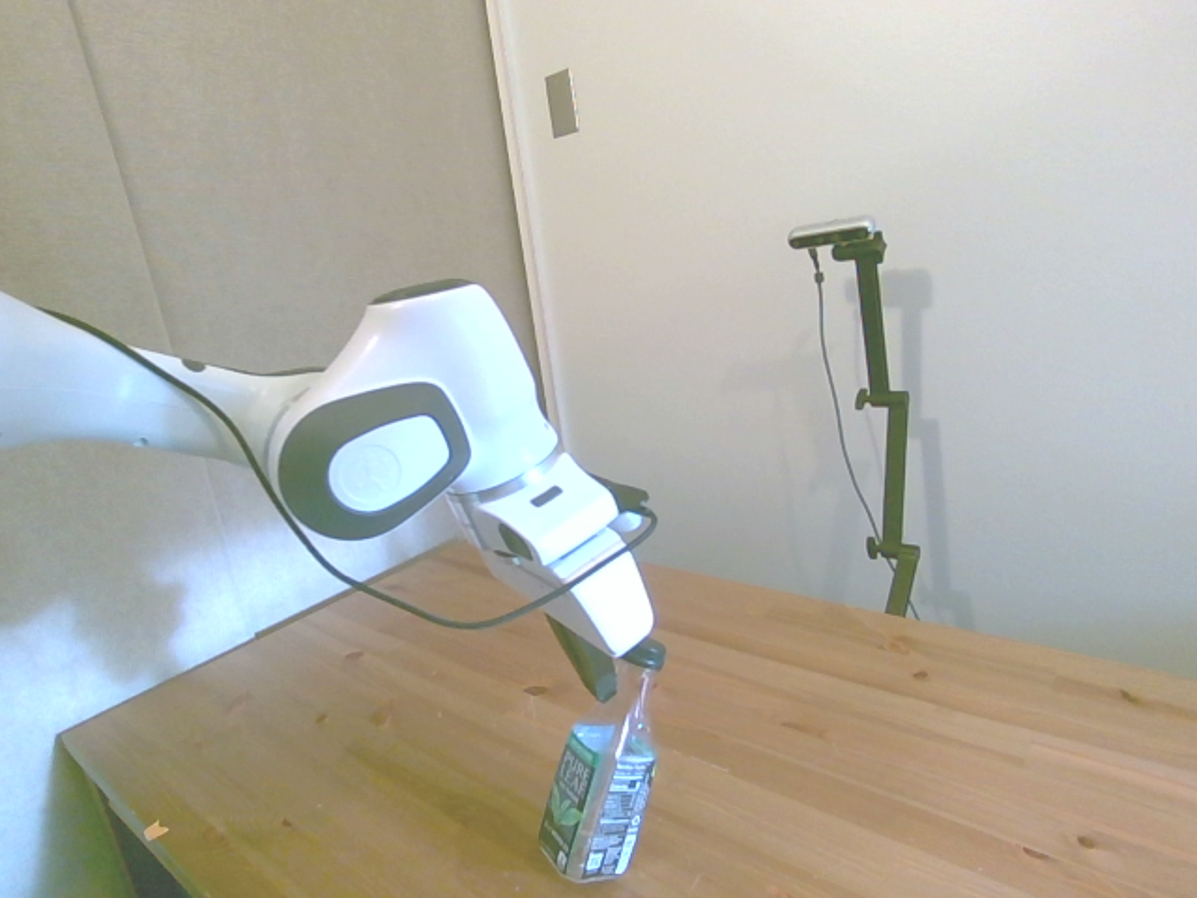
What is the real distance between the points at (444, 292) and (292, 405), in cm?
11.1
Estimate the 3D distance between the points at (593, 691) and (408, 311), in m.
0.328
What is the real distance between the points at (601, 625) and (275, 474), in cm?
21.3
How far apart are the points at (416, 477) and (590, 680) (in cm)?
24.3
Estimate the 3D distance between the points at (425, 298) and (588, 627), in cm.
23.4
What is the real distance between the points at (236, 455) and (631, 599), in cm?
27.8
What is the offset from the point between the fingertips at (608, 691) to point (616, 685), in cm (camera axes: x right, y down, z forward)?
0.6, -0.7, -0.7
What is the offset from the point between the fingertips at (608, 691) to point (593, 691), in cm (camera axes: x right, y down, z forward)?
-1.2, -0.3, -0.8
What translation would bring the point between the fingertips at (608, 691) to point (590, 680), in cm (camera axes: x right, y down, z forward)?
-1.5, -1.4, -1.6
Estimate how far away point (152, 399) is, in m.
0.451
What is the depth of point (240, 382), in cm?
49.0
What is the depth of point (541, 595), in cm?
54.0
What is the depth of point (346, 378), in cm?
42.3
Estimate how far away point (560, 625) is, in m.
0.566
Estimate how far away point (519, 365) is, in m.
0.471
